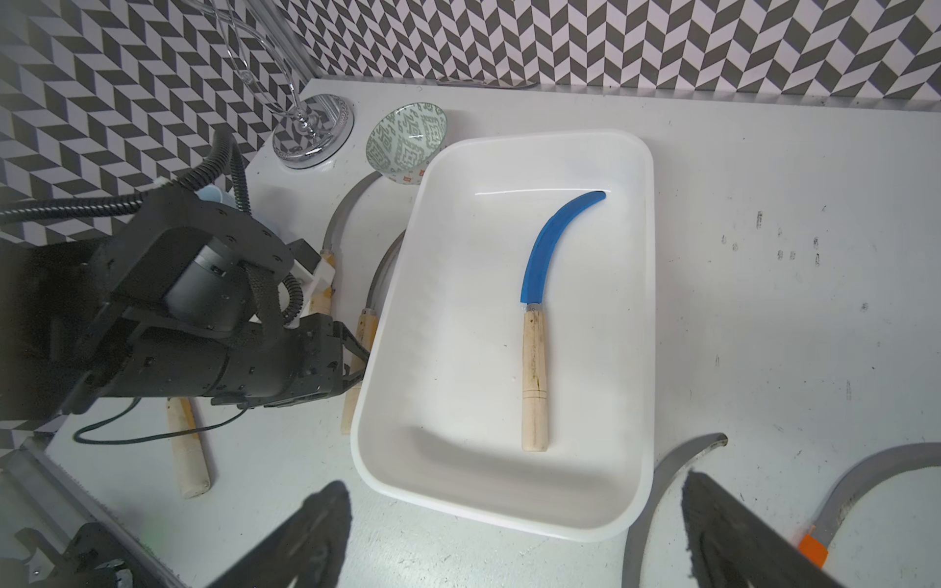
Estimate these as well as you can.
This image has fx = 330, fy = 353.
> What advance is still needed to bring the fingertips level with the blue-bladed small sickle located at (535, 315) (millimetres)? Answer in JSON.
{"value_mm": 238}
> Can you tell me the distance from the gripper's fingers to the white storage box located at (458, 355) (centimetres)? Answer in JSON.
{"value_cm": 26.4}
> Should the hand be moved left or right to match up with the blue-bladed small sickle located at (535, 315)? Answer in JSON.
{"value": "right"}
